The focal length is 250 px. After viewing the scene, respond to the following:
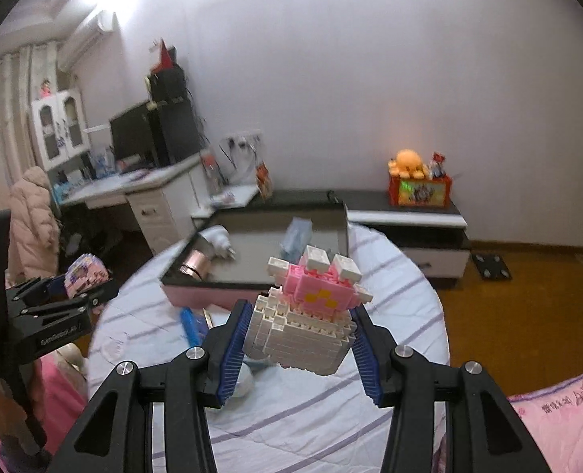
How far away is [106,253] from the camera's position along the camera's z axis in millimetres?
1997

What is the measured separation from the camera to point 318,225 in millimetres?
495

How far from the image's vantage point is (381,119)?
1.178m

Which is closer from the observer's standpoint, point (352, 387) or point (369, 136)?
point (352, 387)

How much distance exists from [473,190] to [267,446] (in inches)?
64.19

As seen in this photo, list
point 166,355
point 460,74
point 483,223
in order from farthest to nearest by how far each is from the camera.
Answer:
point 483,223 → point 460,74 → point 166,355

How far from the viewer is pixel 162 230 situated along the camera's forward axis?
124.9 centimetres

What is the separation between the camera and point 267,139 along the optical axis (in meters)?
1.394

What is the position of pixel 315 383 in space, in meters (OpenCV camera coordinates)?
(0.025, 0.158, 0.232)

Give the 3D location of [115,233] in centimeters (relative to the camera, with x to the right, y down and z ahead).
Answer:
(-190.5, -4.7, 218.8)

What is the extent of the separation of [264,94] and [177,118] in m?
0.520

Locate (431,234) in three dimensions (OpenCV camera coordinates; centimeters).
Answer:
(70.0, -1.3, 109.8)

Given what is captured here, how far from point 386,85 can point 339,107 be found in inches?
11.48

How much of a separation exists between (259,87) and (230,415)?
1464mm

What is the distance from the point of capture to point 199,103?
1.341 meters

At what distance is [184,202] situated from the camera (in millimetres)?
1286

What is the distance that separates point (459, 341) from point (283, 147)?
1.401m

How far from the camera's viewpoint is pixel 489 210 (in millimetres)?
1237

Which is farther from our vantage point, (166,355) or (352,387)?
(166,355)

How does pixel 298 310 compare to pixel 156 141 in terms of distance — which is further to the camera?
pixel 156 141

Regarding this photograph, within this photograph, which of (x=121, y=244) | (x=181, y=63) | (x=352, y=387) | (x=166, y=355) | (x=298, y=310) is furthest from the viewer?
(x=121, y=244)

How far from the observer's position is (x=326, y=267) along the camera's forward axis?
8.9 cm
